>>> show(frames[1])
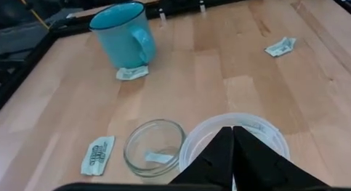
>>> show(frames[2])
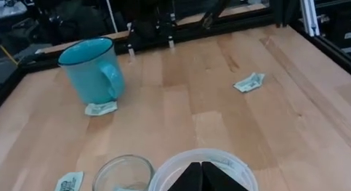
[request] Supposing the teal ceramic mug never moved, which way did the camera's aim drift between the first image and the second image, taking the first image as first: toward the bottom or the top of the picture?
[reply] the top
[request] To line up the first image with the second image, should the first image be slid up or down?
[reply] down
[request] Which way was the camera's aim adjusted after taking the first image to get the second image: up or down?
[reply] up
